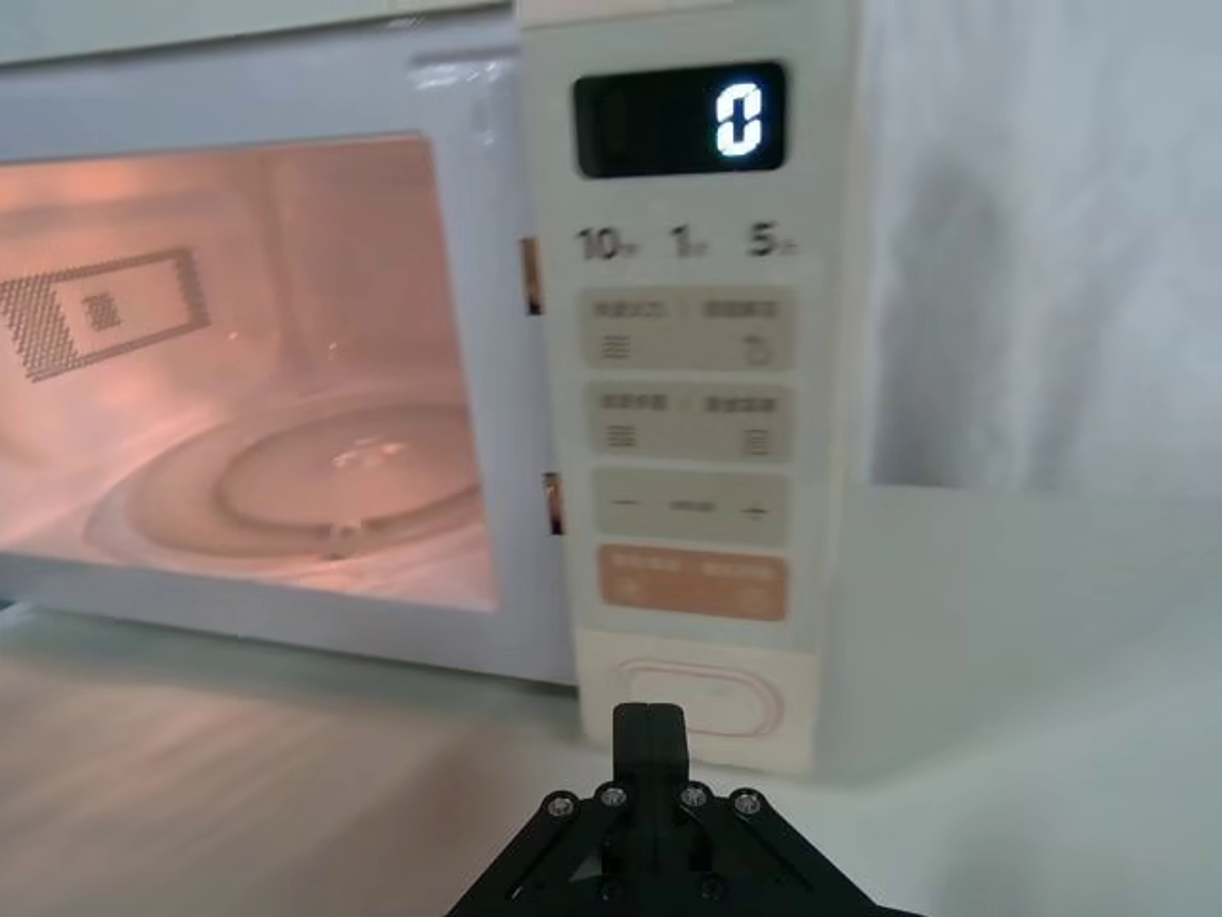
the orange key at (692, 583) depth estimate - 23 cm
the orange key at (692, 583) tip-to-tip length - 6 cm
